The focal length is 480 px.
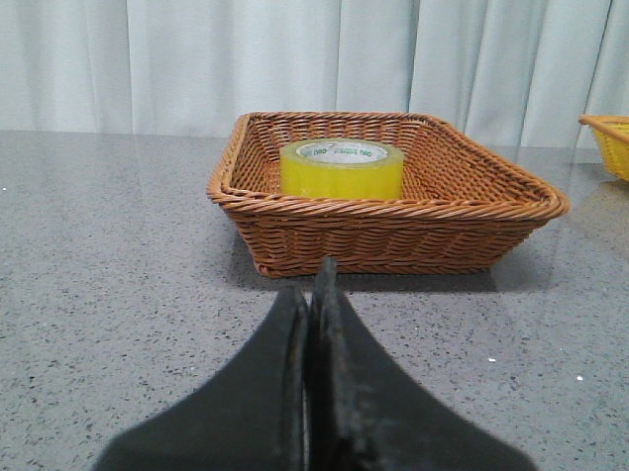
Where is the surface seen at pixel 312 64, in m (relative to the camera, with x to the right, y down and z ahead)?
(-0.003, -0.260, 0.728)

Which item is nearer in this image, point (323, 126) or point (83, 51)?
point (323, 126)

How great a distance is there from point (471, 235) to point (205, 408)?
0.277 m

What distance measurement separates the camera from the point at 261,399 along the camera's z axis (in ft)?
0.232

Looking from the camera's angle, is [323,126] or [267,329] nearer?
[267,329]

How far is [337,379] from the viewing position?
78mm

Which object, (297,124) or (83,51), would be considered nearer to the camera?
(297,124)

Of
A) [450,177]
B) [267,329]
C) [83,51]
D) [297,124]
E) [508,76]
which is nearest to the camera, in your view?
[267,329]

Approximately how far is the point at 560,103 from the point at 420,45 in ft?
0.816

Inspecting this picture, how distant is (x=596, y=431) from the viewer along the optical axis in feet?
0.739

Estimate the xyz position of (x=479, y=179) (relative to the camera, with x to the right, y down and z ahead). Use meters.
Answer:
(0.146, -0.049, 0.427)

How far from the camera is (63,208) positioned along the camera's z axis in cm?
45.7

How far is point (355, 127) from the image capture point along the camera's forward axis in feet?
1.971

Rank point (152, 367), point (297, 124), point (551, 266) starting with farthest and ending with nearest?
point (297, 124)
point (551, 266)
point (152, 367)

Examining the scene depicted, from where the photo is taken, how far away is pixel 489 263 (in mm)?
351

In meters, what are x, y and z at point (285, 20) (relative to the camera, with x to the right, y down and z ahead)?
(-0.042, -0.316, 0.701)

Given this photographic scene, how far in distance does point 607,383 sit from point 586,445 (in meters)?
0.052

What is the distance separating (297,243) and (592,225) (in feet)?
1.028

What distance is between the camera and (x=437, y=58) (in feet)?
2.384

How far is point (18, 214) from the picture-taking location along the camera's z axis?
440 millimetres

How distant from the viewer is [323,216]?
0.971ft

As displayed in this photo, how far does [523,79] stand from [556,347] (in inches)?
23.85

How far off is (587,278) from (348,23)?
0.507 m
